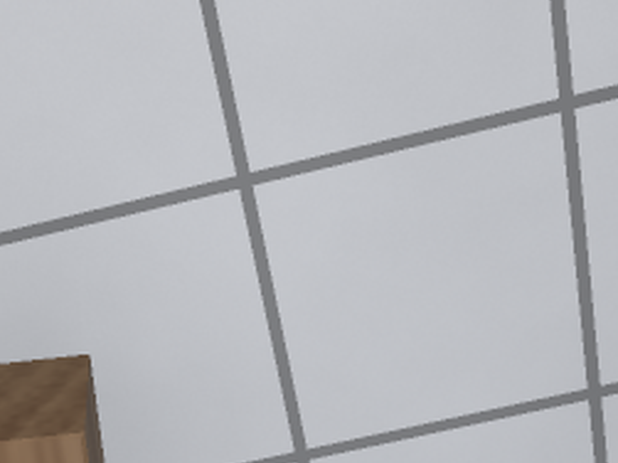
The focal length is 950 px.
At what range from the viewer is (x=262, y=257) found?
0.597ft

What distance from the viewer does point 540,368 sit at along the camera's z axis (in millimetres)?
199

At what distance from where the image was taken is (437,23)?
176mm

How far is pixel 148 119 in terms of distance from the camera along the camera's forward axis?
0.559 ft

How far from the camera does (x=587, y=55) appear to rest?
0.183m

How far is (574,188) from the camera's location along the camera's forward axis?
0.190m
